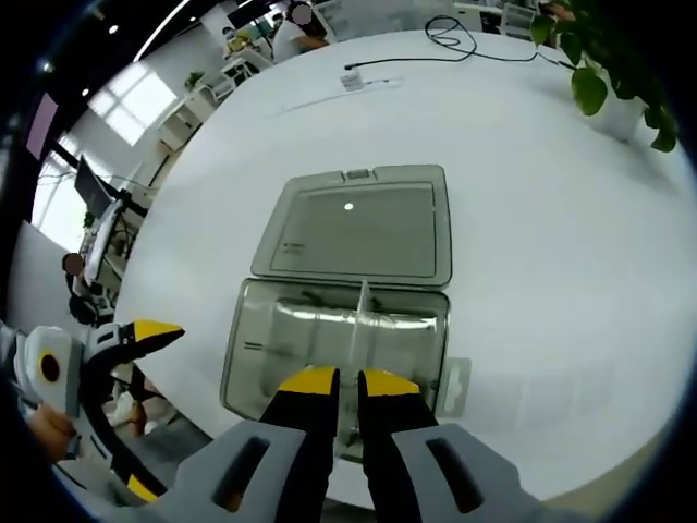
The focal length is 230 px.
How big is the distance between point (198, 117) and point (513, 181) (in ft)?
13.85

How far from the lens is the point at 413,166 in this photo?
192 millimetres

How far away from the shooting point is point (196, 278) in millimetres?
284

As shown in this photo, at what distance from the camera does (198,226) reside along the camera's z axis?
333mm

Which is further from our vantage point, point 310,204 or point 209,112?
point 209,112

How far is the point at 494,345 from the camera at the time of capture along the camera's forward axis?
0.14 meters

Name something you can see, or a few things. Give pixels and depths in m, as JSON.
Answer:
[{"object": "open plastic box", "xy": [234, 354], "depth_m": 0.166}]

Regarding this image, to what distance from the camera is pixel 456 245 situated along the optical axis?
185 millimetres

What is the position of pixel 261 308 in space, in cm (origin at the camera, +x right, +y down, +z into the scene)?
(-8.1, 3.9, 19.9)

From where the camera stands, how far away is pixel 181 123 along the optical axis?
2963 millimetres

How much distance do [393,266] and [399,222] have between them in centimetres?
4.1

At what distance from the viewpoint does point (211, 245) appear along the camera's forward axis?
0.973 feet

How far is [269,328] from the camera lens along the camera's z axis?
0.687 feet

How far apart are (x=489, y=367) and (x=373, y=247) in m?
0.13

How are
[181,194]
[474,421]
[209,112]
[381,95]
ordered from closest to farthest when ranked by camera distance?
[474,421] < [381,95] < [181,194] < [209,112]

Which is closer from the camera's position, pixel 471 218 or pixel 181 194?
pixel 471 218

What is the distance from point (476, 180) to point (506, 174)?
4.0cm

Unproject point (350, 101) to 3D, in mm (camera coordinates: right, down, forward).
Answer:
(1, -290, 332)
